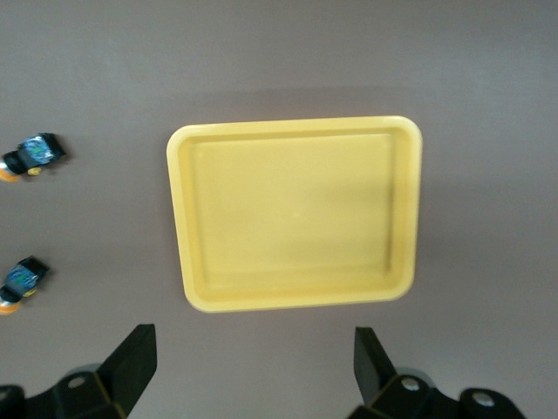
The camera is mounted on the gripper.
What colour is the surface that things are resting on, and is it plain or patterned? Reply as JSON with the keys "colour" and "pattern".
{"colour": "grey", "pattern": "plain"}

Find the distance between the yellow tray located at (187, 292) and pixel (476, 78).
roughly 498 mm

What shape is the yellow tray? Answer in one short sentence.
The tray is a rectangle with rounded corners.

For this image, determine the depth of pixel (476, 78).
roughly 453 mm

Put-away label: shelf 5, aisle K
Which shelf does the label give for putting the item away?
Shelf 5

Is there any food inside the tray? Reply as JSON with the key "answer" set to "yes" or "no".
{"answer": "no"}

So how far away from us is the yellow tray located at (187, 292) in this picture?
roughly 483 mm

